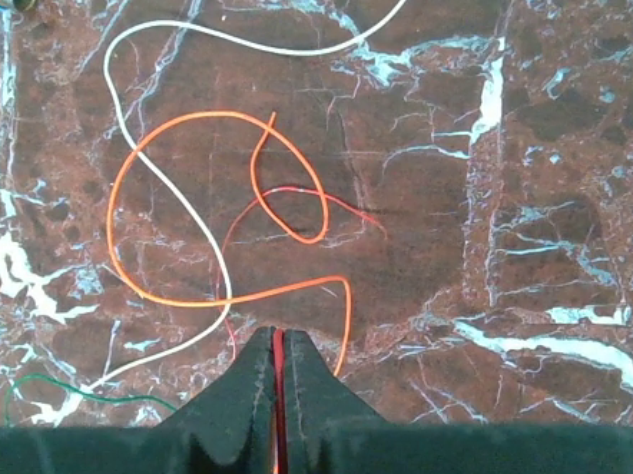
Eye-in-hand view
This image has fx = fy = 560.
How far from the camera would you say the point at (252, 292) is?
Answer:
In camera coordinates, the point at (252, 292) has a depth of 29.8 centimeters.
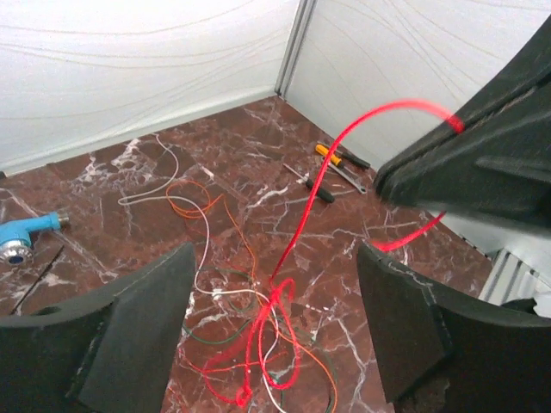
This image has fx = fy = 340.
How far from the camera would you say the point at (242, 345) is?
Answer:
In camera coordinates, the point at (242, 345) has a depth of 47.6 centimeters.
